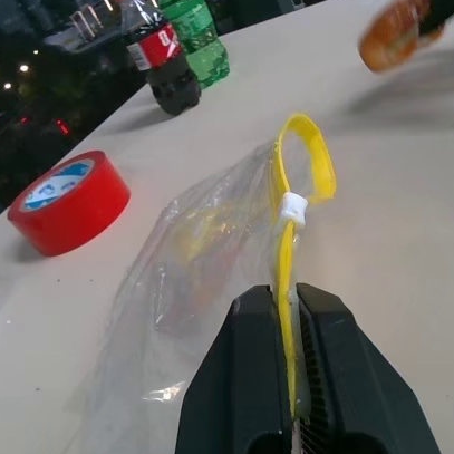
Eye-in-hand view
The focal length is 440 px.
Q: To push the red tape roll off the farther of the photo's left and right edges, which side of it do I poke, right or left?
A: left
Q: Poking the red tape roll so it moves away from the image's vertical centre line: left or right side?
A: right
